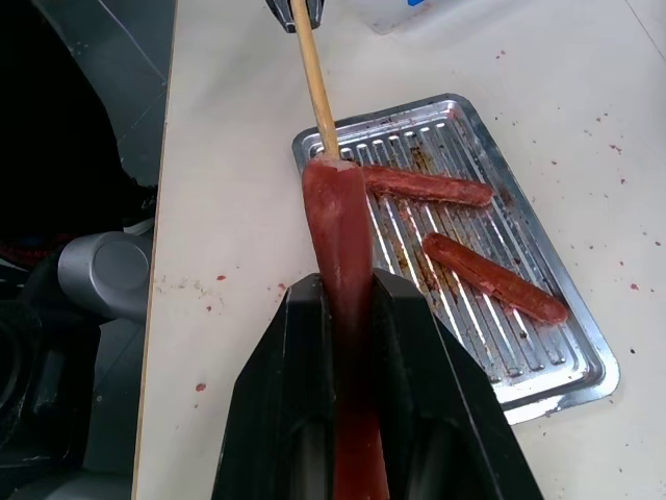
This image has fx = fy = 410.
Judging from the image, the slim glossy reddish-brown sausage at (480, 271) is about 8.9 centimetres long.
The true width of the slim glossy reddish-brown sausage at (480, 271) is 1.7 centimetres.
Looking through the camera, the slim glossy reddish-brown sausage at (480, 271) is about 24.1 centimetres away.
